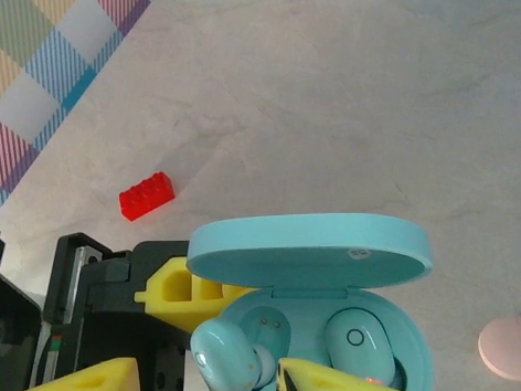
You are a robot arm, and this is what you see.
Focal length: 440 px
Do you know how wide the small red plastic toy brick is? 1.4 inches
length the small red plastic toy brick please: 2.7 inches
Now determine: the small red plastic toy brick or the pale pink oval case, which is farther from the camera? the small red plastic toy brick
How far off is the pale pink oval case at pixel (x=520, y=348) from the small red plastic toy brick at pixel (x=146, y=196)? 14.5 inches
